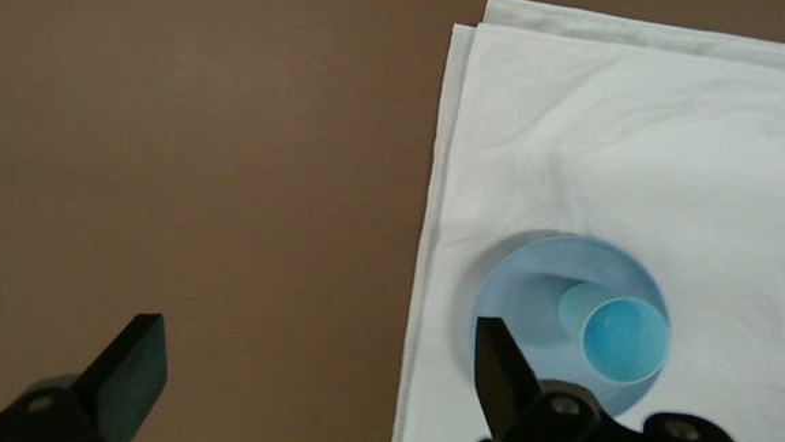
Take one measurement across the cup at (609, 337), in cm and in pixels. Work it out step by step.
True size: about 7.2 cm
Edges: (598, 371), (623, 296)
Size in pixels = sqrt((623 - 598)^2 + (371 - 296)^2) = 79 px
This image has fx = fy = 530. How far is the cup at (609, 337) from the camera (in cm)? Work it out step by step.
Distance = focal length * true size / size in pixels = 530 * 7.2 / 79 = 48.3 cm
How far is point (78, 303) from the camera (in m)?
0.557
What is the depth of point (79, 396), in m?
0.114
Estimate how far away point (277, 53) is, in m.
0.540
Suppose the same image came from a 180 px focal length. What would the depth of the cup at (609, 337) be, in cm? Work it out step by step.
Distance = focal length * true size / size in pixels = 180 * 7.2 / 79 = 16.4 cm
